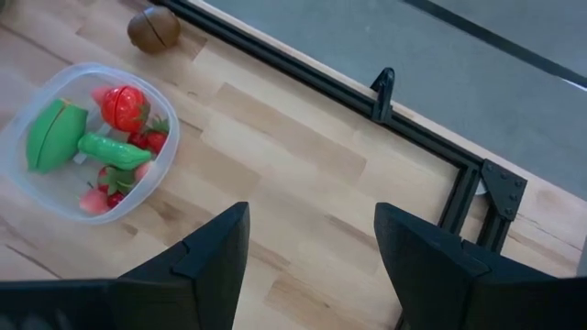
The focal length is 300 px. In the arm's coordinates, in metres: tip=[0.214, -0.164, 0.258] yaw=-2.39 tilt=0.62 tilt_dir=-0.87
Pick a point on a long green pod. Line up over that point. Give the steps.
Long green pod: pixel (115, 151)
Where the gripper would land: (293, 235)
Offset right in the image ~ -0.201 m
Offset up in the image ~ 0.088 m
Image right, in the arm's axes = (cos(yaw), sin(yaw)) = (cos(-2.39), sin(-2.39)) = (-0.731, -0.683)
Image up, in the arm's axes = (-sin(yaw), cos(yaw)) = (0.683, -0.731)
Move = offset right * image right + offset up * image up = -0.201 * (-0.731, -0.683) + 0.088 * (0.683, -0.731) = (0.207, 0.073) m
New position = tip + move = (0.214, -0.164) + (0.207, 0.073) = (0.421, -0.091) m
Length of the move = sqrt(0.207**2 + 0.073**2) = 0.219 m
Already lined up (within 0.02 m)? 0.219 >= 0.02, so no
